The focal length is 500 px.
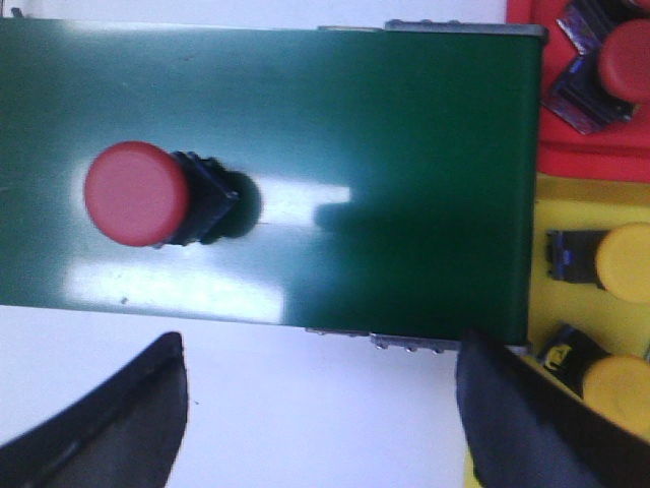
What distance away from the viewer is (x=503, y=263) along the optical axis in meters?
0.244

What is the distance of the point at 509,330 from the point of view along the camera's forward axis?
0.802ft

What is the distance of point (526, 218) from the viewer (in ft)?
0.799

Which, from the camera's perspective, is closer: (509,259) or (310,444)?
(509,259)

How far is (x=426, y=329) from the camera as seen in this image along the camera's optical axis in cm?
24.7

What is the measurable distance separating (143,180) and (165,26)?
10.3 cm

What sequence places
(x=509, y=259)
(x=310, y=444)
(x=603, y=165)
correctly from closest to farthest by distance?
(x=509, y=259), (x=603, y=165), (x=310, y=444)

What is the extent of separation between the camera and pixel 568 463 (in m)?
0.069

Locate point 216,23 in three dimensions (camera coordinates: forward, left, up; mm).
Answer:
(319, 66, 132)

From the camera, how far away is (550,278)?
1.010ft

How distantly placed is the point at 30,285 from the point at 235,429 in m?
0.154

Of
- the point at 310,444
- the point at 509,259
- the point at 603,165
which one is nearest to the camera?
the point at 509,259

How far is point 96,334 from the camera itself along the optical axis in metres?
0.331

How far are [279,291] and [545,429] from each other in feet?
0.605

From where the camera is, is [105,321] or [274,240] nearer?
[274,240]

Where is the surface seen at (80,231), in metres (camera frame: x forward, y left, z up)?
(0.256, 0.123, 0.000)

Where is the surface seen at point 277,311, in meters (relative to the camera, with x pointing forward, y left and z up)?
(0.252, 0.022, -0.040)

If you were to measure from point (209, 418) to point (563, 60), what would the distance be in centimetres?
31.4

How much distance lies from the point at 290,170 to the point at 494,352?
166 mm

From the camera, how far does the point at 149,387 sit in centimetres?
9.1

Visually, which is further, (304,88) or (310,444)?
(310,444)

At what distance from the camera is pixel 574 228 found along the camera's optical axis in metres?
0.305

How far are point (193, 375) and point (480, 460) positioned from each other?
0.851ft
